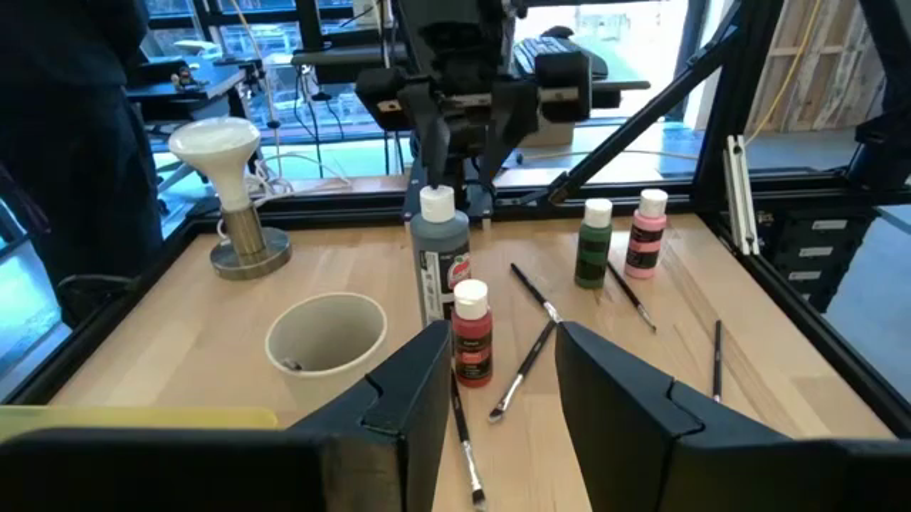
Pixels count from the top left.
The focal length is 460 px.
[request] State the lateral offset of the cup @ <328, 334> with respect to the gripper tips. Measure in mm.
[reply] 114 millimeters left
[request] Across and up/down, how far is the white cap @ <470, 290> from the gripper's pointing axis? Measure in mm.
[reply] 3 millimeters left, 91 millimeters down
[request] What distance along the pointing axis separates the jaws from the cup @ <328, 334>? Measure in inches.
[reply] 8.7 inches
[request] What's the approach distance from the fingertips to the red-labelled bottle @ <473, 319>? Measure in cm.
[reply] 23.1 centimeters
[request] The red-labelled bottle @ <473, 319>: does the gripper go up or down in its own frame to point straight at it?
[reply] down
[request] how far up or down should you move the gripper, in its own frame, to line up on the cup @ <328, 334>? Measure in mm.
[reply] 122 millimeters down
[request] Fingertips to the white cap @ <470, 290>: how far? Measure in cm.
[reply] 25.4 centimeters
